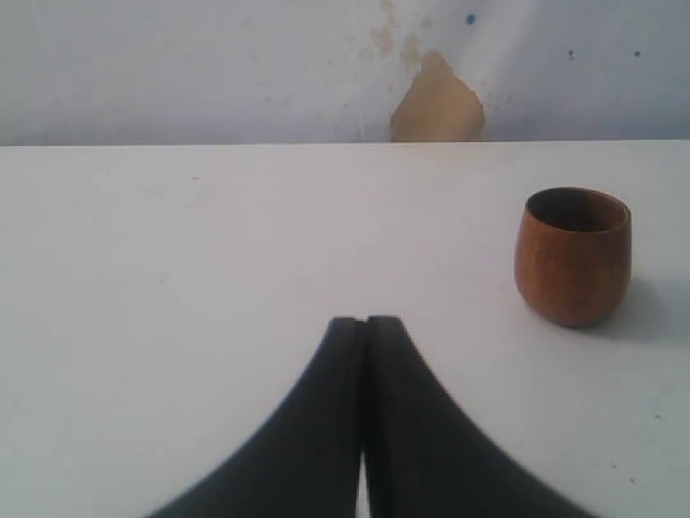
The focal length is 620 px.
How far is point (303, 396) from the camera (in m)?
0.09
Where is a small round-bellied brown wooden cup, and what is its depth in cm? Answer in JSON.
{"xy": [575, 250], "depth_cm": 37.9}
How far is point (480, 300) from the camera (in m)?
0.44
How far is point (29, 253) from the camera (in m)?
0.53
